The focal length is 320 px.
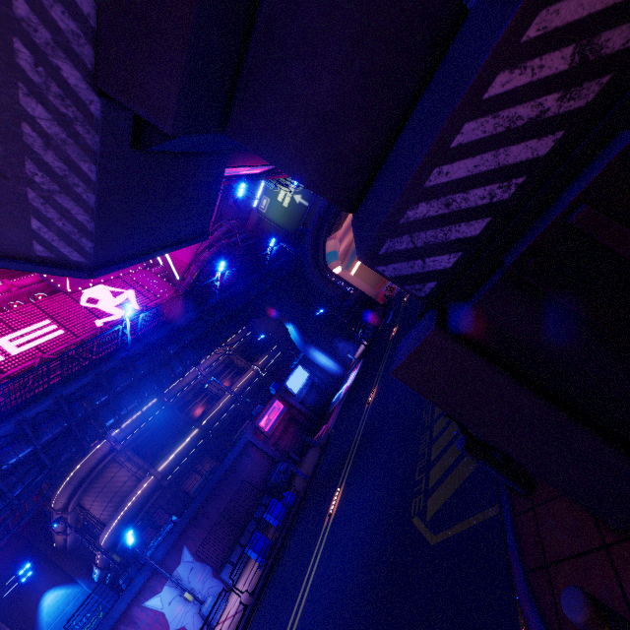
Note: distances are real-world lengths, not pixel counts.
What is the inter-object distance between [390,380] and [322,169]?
526 inches

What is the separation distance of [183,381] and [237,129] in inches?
1228

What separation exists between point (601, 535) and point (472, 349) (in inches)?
98.0

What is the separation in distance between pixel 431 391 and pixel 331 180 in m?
2.55

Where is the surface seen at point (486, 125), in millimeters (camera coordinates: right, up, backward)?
(1401, 1545, -2568)

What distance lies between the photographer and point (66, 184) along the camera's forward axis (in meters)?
4.36

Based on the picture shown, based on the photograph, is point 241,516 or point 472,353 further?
point 241,516

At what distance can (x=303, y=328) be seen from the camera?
34625 millimetres

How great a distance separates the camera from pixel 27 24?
328 centimetres

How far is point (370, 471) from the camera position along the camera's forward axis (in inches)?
413

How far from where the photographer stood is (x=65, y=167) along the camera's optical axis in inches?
166

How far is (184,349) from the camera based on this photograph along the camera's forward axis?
71.6 ft

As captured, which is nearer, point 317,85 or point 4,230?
point 317,85

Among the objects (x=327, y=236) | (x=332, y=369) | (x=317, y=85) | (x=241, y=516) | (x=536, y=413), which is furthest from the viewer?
(x=327, y=236)

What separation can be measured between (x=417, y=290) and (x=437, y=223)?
706 mm

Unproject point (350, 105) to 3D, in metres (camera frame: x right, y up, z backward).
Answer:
(0.37, 2.14, -3.22)

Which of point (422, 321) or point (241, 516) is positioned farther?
point (241, 516)

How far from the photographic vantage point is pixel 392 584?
6.00m

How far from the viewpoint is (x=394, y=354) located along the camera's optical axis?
1828 cm

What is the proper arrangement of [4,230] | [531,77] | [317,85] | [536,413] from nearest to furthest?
[531,77] < [536,413] < [317,85] < [4,230]

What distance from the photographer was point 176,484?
83.5 feet

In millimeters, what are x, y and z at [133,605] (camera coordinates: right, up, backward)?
(-8914, -14277, -15461)

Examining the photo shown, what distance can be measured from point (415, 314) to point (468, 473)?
1464cm
